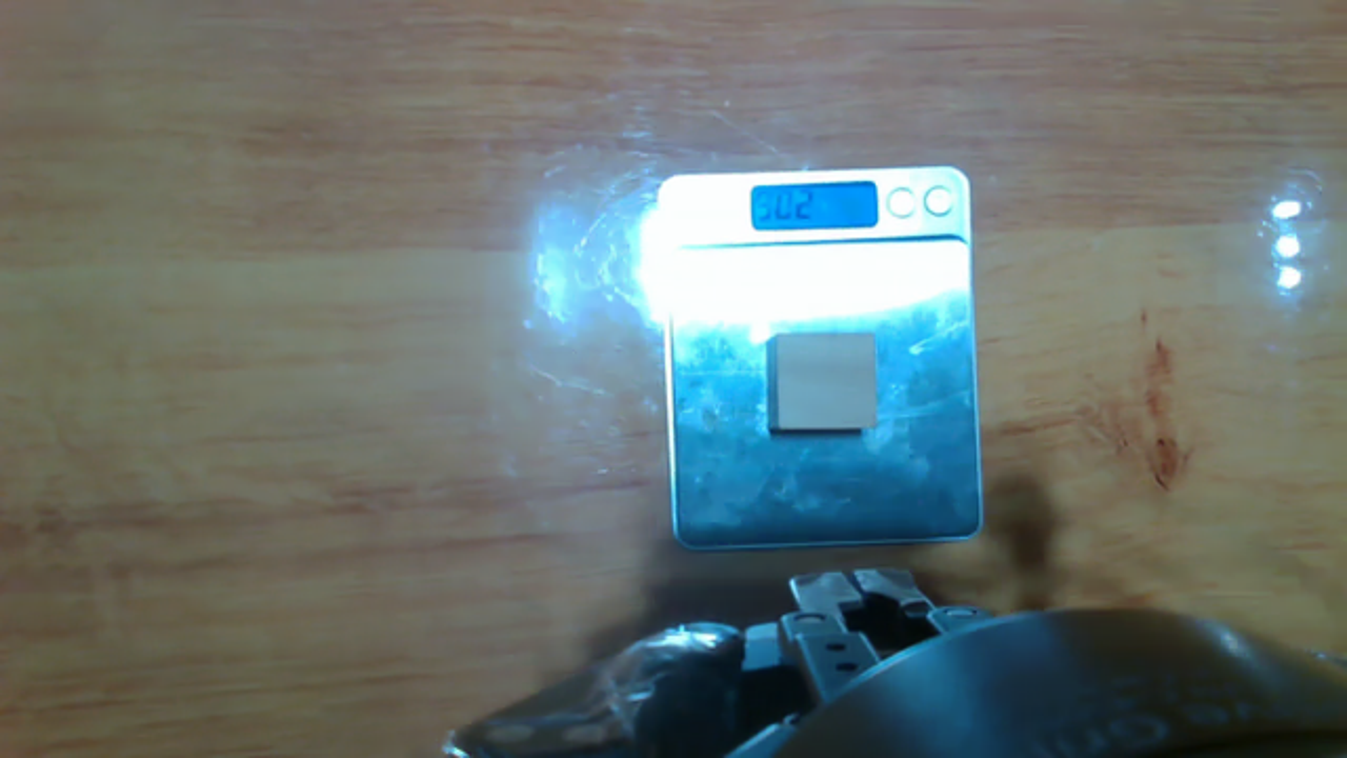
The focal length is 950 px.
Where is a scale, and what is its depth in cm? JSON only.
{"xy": [725, 474], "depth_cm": 31.9}
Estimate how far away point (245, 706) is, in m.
0.33
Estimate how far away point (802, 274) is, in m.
0.32
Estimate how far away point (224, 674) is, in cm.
32.7
